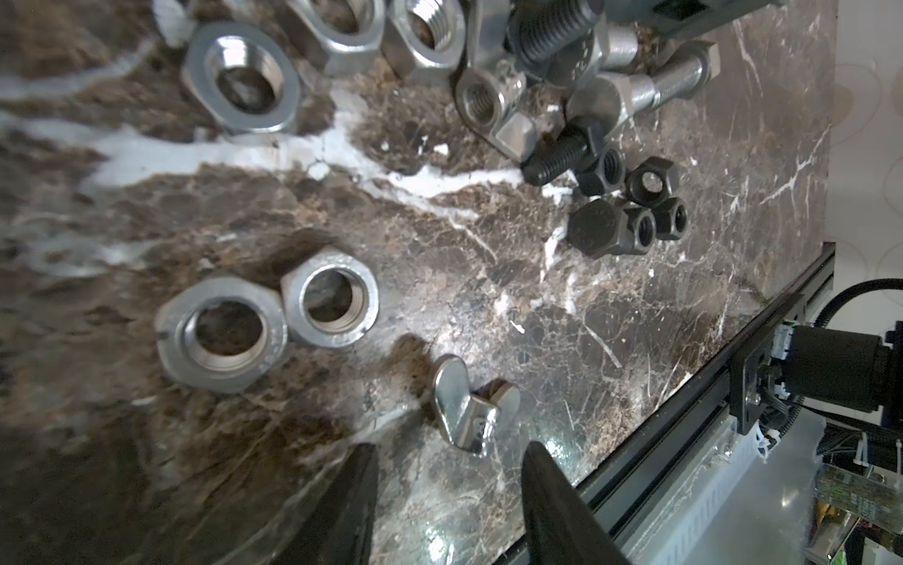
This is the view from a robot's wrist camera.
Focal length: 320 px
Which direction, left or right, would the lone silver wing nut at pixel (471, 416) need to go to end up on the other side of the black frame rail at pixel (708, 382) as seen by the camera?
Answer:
Right
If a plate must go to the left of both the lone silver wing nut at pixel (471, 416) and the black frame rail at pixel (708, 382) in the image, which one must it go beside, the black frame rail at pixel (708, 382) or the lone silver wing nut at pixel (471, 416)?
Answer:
The lone silver wing nut
